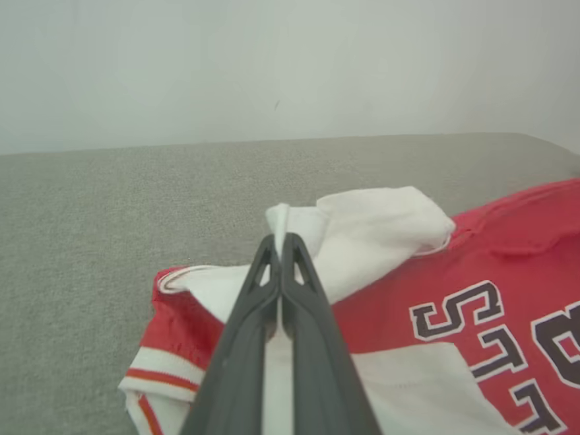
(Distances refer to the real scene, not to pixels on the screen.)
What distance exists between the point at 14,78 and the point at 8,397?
1.386 feet

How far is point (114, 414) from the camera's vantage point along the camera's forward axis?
0.12m

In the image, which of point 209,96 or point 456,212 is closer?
point 456,212

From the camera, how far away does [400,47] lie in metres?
0.56

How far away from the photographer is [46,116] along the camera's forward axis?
41.1 cm

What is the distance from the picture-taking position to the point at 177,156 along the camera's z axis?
0.32m

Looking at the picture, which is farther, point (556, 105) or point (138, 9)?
point (556, 105)

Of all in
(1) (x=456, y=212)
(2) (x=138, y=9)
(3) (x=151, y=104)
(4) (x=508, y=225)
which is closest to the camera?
(4) (x=508, y=225)

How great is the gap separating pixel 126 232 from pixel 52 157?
6.34 inches

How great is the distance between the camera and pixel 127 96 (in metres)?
0.44

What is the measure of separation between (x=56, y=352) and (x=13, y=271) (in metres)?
0.07

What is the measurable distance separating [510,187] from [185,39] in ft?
1.44

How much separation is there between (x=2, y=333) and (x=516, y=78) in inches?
35.56

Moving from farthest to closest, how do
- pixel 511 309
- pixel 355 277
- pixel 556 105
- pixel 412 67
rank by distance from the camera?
pixel 556 105 > pixel 412 67 > pixel 511 309 > pixel 355 277

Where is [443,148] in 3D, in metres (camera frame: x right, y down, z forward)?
(0.200, -0.090, 0.428)

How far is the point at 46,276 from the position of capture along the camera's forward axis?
17.0 cm

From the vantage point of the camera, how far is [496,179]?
365 millimetres

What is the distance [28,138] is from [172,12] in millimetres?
259

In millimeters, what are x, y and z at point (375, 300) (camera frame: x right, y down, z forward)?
(49, 48, 185)

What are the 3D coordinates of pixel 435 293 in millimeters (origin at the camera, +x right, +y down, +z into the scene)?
(90, 47, 197)

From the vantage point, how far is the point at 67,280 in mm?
170

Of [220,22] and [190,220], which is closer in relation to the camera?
[190,220]

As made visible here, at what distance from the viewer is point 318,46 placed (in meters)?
0.50
